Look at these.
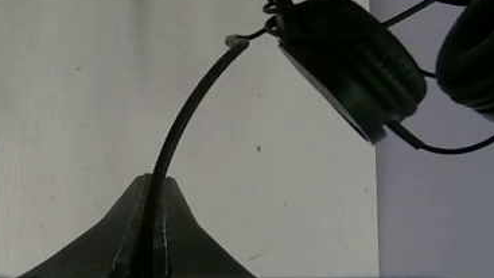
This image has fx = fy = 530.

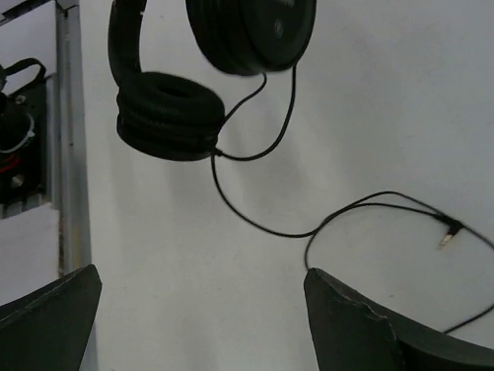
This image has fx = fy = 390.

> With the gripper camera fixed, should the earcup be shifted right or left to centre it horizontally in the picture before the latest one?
Left
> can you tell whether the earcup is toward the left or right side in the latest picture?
Left
